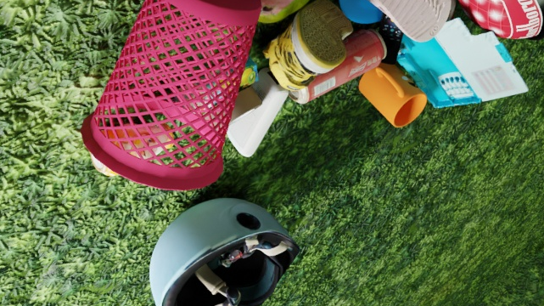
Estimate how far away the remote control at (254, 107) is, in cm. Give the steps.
Opposite edges: (273, 78), (233, 146)
True size across the view ≈ 12.0 cm
Apparent size = √((273 - 233)² + (146 - 78)²) = 79 px
Focal length ≈ 780 px
Distance = focal length × true size / apparent size = 780 × 12.0 / 79 = 118.5 cm
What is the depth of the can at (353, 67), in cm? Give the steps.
Opposite edges: (301, 104), (377, 32)
True size across the view ≈ 16.5 cm
Apparent size = √((377 - 301)² + (104 - 32)²) = 105 px
Distance = focal length × true size / apparent size = 780 × 16.5 / 105 = 122.6 cm
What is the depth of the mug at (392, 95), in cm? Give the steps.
Opposite edges: (369, 70), (416, 118)
True size across the view ≈ 11.6 cm
Apparent size = √((416 - 369)² + (118 - 70)²) = 67 px
Distance = focal length × true size / apparent size = 780 × 11.6 / 67 = 135.0 cm
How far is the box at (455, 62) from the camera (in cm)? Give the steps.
Opposite edges: (398, 62), (512, 62)
True size across the view ≈ 19.3 cm
Apparent size = 512 - 398 = 114 px
Distance = focal length × true size / apparent size = 780 × 19.3 / 114 = 132.1 cm
